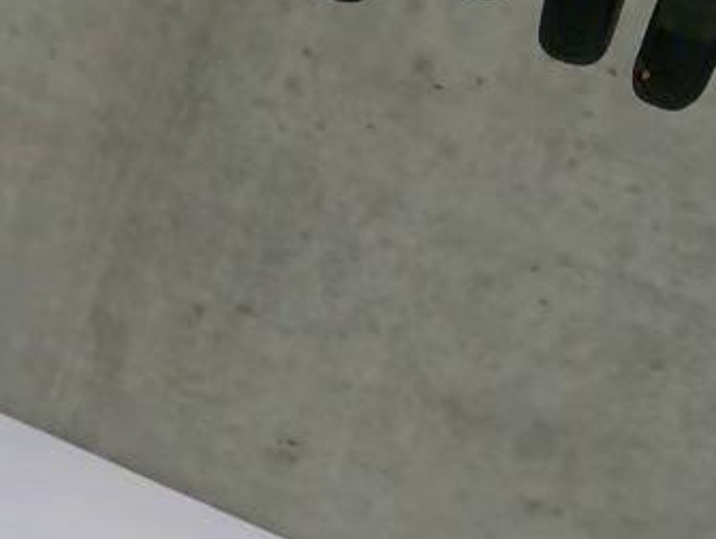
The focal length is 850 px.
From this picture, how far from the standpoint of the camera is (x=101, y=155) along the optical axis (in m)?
0.71

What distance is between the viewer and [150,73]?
0.70 metres

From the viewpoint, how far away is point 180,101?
2.296 feet

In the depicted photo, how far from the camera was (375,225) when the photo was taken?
0.68m

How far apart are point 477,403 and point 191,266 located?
0.859 ft

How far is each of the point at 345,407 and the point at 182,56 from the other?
1.050 ft

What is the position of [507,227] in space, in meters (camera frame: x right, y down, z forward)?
(0.117, -0.033, 0.671)

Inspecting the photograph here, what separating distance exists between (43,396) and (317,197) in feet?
0.98

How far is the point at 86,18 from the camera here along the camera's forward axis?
70.6cm

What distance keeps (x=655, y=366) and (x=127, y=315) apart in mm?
433

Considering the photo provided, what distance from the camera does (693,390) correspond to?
659 mm

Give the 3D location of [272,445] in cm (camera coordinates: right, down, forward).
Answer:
(-7.2, 14.8, 70.3)

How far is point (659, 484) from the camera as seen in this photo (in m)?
0.67

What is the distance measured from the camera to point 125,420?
0.72 metres

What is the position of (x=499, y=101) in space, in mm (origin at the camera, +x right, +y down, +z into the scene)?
(109, -131, 668)

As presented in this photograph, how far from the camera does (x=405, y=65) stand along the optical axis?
2.217 feet

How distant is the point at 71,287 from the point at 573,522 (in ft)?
1.52

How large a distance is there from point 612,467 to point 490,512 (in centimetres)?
10.3
